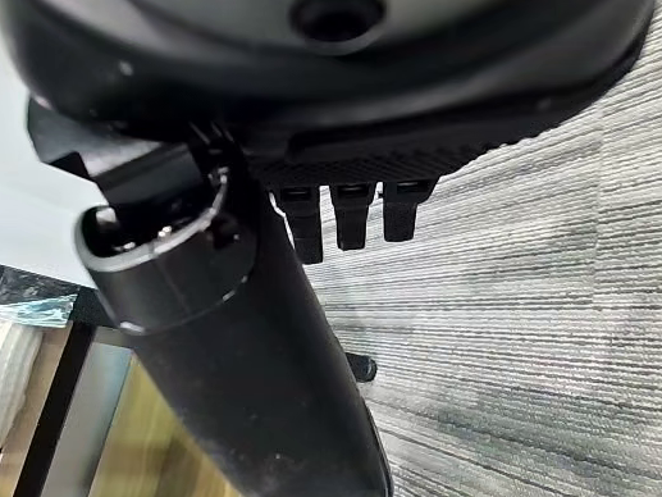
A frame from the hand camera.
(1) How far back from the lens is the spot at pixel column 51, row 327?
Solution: roughly 308 millimeters
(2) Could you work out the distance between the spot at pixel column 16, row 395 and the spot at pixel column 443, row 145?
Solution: roughly 351 millimeters
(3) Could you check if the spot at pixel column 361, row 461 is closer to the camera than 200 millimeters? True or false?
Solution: true
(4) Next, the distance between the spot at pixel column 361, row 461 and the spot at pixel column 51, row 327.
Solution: roughly 328 millimeters
